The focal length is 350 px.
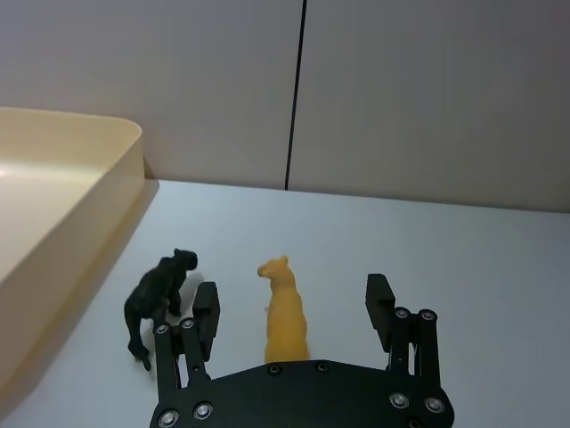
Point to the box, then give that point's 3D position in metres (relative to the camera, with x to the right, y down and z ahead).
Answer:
(79, 223), at (-0.173, 0.008, 0.289)

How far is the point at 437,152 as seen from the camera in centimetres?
48.9

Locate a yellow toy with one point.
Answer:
(285, 313)

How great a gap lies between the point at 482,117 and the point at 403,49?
147 mm

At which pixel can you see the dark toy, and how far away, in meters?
(160, 294), 0.258 meters

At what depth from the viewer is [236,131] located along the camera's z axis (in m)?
0.47

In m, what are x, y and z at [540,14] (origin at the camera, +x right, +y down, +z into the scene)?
(0.292, -0.230, 0.400)

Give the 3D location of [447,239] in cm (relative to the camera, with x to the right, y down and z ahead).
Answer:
(20.6, 3.3, 44.8)

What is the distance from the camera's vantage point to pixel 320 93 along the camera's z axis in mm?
441

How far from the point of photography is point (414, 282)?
37.3 cm

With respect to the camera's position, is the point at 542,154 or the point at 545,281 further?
the point at 542,154

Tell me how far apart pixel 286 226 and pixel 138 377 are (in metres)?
0.24

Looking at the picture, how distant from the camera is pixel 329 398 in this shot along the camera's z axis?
0.343 feet

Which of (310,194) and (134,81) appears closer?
(134,81)

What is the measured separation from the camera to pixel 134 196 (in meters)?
0.42

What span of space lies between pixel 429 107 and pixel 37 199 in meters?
0.50

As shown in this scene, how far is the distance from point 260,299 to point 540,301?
0.30 meters

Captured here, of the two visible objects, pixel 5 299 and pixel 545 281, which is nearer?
pixel 5 299

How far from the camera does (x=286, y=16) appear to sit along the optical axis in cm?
39.4

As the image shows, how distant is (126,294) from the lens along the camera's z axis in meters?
0.32
